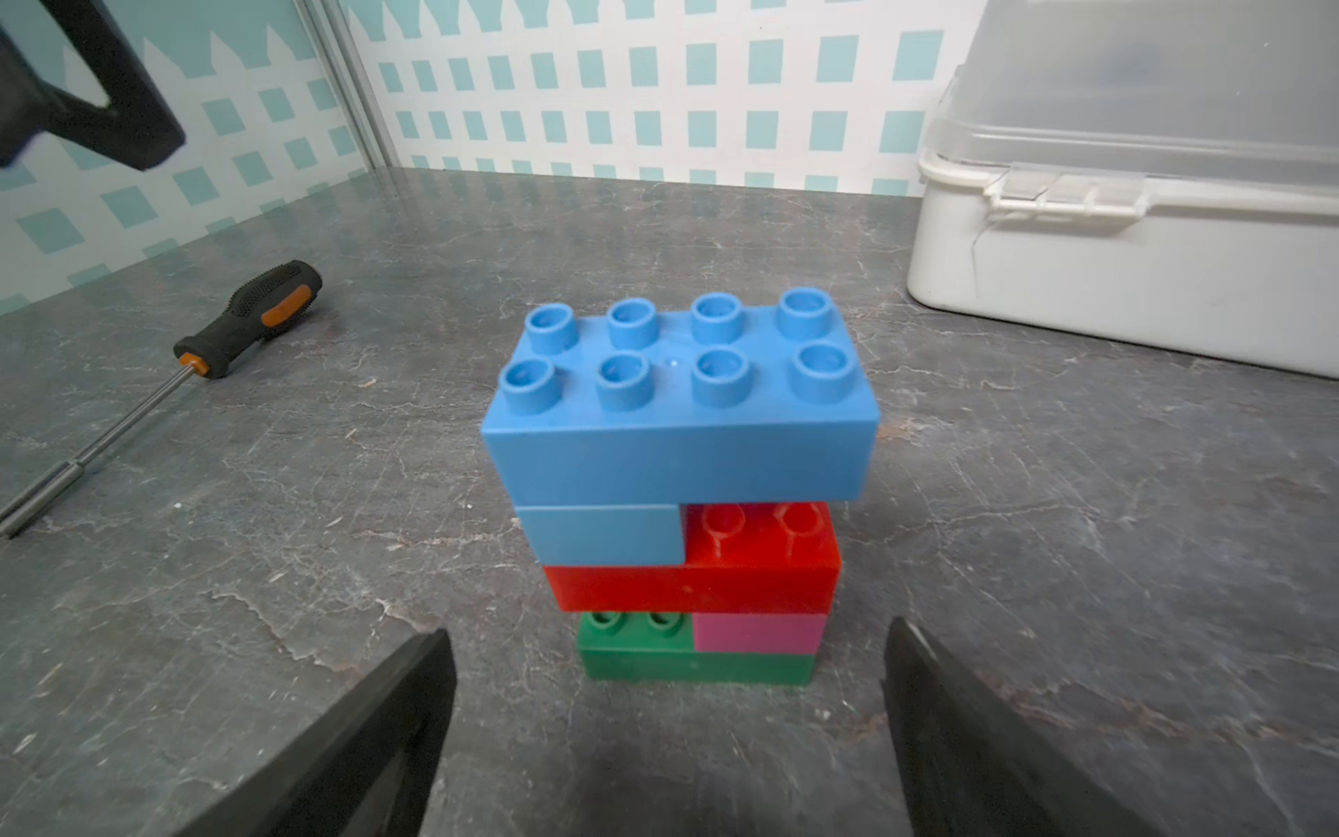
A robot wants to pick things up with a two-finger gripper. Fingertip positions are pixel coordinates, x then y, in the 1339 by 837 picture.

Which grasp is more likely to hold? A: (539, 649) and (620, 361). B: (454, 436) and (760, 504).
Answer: A

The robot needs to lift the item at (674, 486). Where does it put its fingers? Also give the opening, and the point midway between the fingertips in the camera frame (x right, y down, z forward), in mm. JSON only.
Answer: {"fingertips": [[472, 508], [910, 516]], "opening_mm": 85, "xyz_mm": [4, 19, 91]}

